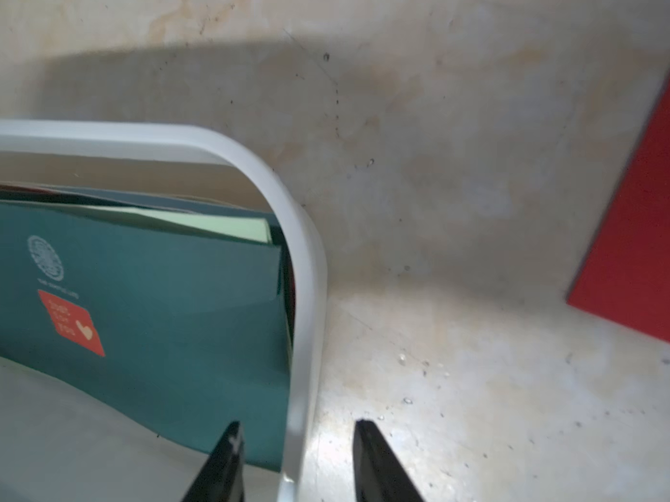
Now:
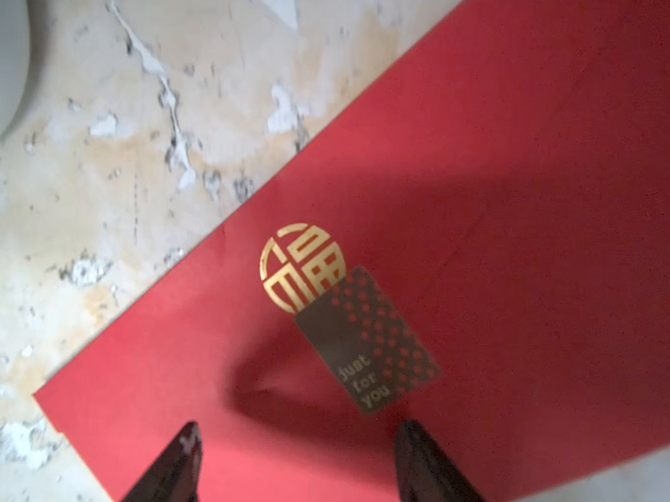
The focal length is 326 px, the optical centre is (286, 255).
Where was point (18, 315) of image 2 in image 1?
out of view
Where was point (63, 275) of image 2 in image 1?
out of view
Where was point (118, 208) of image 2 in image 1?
out of view
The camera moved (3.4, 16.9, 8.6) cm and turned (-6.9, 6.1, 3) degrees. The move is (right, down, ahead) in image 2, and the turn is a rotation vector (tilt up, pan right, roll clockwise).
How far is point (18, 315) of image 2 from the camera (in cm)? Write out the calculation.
Same point in image 1: out of view, so can't triangulate
Depth ≈ 12.5 cm
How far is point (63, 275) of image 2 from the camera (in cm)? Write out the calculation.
Same point in image 1: out of view, so can't triangulate
Depth ≈ 11.7 cm
